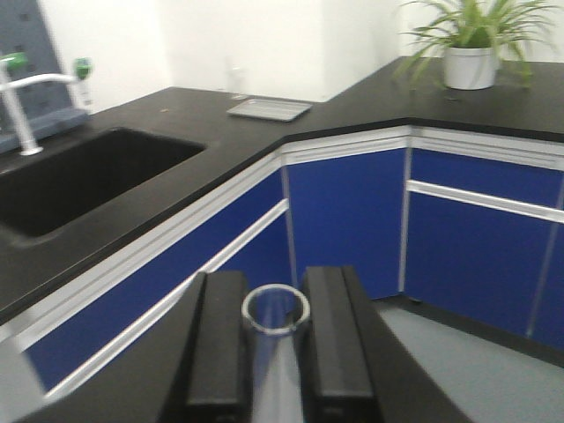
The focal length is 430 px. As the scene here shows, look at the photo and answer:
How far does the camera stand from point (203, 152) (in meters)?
1.11

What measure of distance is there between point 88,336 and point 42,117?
0.79 metres

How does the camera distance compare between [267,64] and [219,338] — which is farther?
[267,64]

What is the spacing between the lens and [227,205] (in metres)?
1.06

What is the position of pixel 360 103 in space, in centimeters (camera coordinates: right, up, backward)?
(26.8, 27.7, -134.5)

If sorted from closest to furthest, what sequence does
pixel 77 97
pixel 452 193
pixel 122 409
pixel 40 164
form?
1. pixel 122 409
2. pixel 40 164
3. pixel 452 193
4. pixel 77 97

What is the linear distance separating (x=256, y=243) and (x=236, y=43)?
2.317ft

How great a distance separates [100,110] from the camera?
1513 mm

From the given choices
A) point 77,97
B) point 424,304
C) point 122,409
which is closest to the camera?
point 122,409

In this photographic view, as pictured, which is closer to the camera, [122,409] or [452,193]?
[122,409]

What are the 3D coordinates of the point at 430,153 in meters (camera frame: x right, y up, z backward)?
(0.448, 0.113, -1.253)

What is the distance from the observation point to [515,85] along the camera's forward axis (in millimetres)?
1349

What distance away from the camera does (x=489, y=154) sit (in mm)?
1153

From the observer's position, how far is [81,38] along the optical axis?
141.2cm

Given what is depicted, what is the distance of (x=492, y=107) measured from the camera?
3.943 ft

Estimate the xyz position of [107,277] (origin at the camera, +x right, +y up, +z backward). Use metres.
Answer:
(-0.306, -0.154, -0.802)

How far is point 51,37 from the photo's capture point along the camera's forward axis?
4.307ft

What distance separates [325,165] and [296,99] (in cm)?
30.4

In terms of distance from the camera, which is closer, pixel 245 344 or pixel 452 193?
pixel 245 344

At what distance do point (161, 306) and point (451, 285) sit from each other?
0.95 metres

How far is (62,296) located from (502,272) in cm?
117.7

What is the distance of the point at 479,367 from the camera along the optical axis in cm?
137.5

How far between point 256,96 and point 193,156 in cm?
50.0
